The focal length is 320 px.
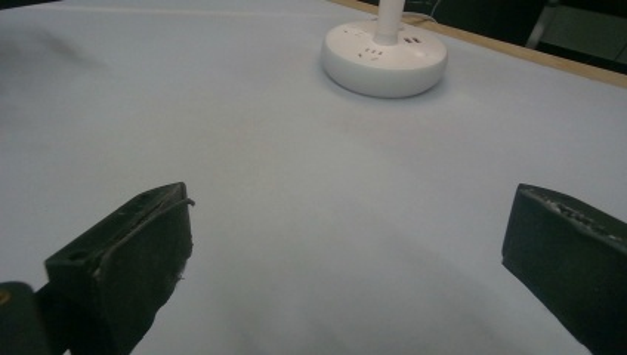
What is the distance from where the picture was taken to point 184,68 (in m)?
0.31

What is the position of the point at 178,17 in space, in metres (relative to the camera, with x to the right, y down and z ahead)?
(-0.177, -0.210, 0.419)

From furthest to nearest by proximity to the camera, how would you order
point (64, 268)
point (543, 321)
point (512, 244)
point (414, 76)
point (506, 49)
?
point (506, 49), point (414, 76), point (543, 321), point (512, 244), point (64, 268)

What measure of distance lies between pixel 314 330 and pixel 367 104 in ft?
0.64

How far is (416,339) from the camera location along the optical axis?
0.14 metres

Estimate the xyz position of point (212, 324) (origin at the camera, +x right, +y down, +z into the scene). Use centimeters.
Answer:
(-4.5, 6.5, 14.1)

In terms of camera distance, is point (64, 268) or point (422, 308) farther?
point (422, 308)

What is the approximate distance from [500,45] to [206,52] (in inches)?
15.39

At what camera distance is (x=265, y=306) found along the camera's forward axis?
148 millimetres

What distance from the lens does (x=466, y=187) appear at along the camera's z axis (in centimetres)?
20.9

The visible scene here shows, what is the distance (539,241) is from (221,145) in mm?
198

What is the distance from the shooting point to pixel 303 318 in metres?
0.14

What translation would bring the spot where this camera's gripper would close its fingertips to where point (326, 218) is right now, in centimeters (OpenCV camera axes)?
(-0.1, 1.7, 7.4)

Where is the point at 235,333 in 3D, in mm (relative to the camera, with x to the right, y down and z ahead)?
(-33, 68, 139)

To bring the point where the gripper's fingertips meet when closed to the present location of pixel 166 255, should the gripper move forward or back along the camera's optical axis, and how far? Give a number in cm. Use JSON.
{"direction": "back", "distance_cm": 4.5}

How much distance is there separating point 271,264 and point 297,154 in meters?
0.09

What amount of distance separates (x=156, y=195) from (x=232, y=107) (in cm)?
21.0

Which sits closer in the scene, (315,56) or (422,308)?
(422,308)

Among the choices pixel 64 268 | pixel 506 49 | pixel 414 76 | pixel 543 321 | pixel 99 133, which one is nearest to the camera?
pixel 64 268

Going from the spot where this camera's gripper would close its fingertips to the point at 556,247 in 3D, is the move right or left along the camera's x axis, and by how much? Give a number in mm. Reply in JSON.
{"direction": "right", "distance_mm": 49}

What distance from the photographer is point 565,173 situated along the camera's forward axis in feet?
0.73

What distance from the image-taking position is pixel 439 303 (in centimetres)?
15.1

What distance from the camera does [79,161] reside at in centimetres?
21.4

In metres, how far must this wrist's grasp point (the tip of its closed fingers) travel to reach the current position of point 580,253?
0.07

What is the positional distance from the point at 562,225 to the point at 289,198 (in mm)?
142

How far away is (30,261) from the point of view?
160 millimetres
